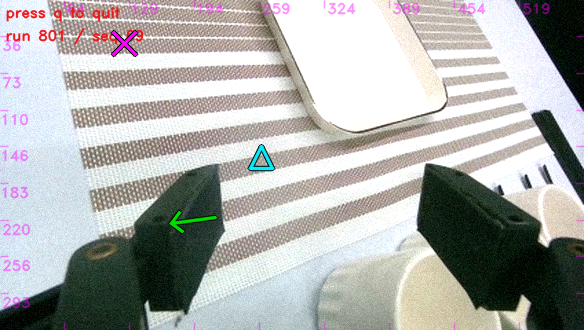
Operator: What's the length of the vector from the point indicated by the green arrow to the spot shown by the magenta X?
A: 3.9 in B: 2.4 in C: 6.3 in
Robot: C
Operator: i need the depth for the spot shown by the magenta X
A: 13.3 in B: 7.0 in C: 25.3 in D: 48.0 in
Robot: B
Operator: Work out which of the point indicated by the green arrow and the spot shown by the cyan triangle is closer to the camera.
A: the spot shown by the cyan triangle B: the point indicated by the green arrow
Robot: B
